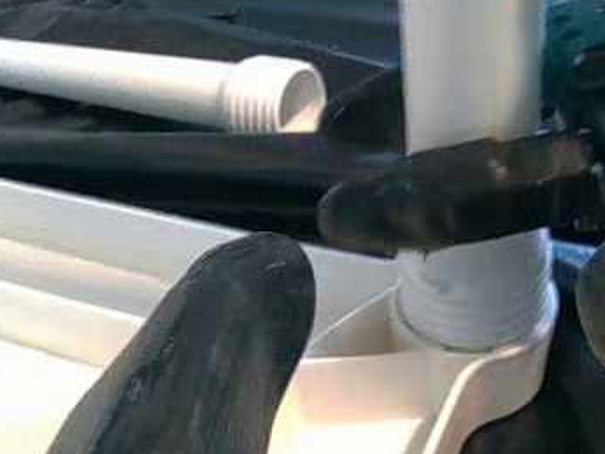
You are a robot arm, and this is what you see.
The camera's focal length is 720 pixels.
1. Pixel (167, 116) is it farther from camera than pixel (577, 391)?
Yes.
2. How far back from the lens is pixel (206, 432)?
6.5 centimetres.
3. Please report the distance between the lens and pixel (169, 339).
7.2 centimetres.
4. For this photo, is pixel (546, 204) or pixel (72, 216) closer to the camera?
Pixel (546, 204).
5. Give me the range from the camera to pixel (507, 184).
16.1 centimetres.
